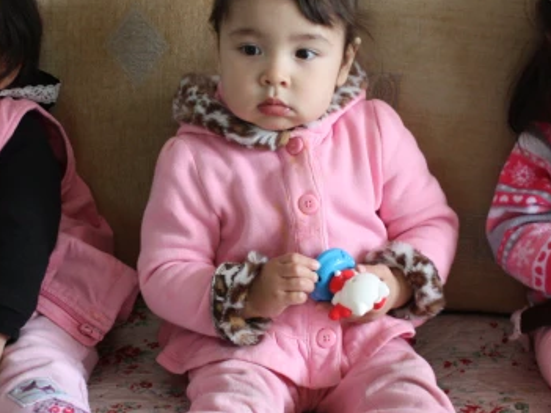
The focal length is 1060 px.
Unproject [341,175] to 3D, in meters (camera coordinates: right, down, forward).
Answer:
(0.09, -0.04, 1.45)

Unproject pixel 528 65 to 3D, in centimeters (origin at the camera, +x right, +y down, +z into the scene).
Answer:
(36, -20, 152)

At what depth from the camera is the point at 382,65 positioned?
157 centimetres

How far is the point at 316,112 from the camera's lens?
4.66 ft

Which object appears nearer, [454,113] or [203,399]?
[203,399]

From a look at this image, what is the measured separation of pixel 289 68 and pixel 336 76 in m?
0.09

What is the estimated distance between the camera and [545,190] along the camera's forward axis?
147cm

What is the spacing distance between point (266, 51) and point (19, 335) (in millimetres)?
505

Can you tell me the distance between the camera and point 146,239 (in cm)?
146

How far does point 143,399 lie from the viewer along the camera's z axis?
141 centimetres

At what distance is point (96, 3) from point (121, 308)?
47 cm

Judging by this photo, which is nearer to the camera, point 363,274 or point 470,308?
point 363,274

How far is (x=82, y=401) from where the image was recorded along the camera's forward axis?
52.4 inches

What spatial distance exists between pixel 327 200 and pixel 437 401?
0.31 metres

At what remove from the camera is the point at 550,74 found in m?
1.49

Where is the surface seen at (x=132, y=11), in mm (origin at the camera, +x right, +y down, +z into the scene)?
(-217, -296, 1609)

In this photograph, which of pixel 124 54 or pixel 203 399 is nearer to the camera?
pixel 203 399

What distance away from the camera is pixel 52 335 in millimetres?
1453

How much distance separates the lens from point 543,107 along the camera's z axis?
1492 mm

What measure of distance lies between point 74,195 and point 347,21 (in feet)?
1.65

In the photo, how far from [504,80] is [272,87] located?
0.38m
